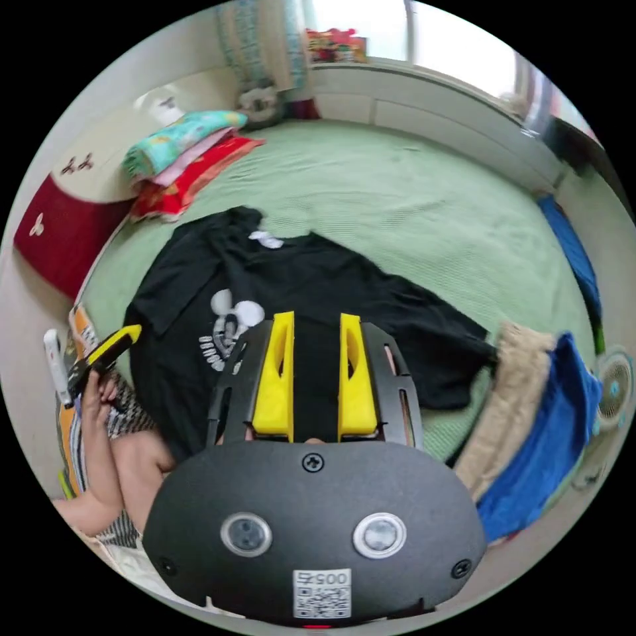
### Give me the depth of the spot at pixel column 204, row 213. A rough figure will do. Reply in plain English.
The camera is separated from the spot at pixel column 204, row 213 by 46 cm.

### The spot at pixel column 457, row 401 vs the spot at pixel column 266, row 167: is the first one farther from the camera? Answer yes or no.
no

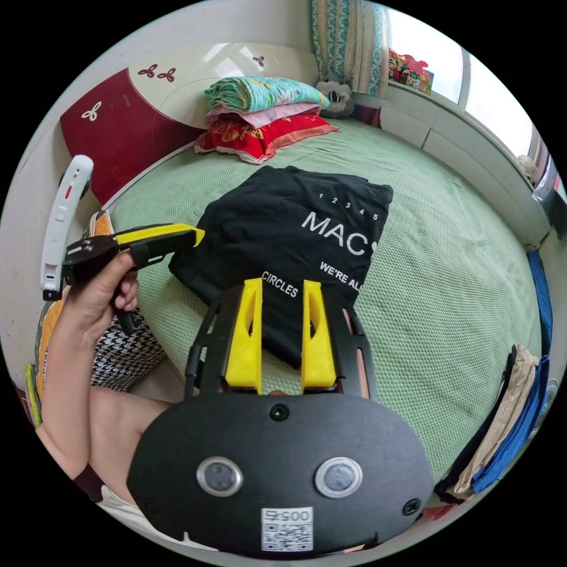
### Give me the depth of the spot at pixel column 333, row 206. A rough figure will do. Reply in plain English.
The camera is separated from the spot at pixel column 333, row 206 by 27 cm.

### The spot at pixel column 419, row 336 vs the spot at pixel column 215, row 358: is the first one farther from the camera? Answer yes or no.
yes

